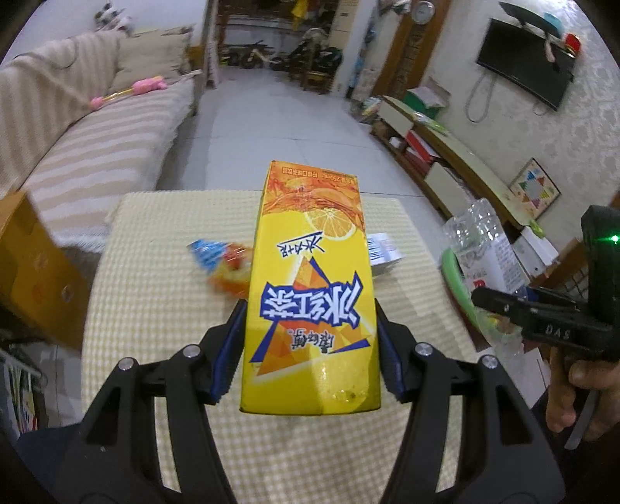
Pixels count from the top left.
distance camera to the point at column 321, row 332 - 87 mm.
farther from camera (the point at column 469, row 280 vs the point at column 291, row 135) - The point at column 291, row 135.
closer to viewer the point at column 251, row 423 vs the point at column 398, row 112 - The point at column 251, row 423.
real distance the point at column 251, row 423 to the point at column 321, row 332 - 182 mm.
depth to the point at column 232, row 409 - 186 mm.
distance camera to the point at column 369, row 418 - 206 mm.
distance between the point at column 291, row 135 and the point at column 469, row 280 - 1619 mm.
